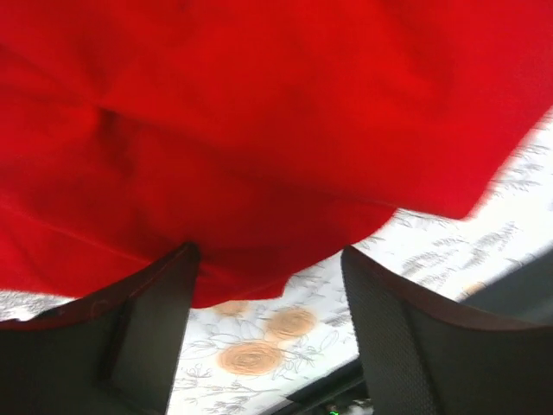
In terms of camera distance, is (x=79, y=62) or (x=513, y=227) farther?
(x=513, y=227)

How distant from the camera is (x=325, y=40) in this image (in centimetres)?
11.0

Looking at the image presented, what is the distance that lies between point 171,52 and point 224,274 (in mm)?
93

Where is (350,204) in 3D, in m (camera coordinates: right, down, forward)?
(0.035, -0.003, 0.146)

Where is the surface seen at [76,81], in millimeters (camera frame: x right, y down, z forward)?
(-63, -42, 110)

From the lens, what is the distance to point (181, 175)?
0.430 feet

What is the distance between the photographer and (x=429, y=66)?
0.389ft

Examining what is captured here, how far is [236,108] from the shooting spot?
0.119 metres

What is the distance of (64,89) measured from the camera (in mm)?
112

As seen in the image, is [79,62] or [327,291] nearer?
[79,62]

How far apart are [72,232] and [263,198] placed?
80 mm

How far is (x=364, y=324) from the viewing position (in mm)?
110

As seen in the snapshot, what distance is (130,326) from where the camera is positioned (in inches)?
3.13

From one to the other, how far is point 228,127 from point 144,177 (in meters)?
0.038

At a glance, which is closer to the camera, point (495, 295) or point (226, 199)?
point (226, 199)

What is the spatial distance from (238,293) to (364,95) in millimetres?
102

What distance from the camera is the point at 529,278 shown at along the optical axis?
183mm

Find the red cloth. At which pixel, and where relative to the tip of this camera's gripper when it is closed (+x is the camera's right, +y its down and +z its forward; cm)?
(259, 130), offset (-0.2, -4.7, -2.6)
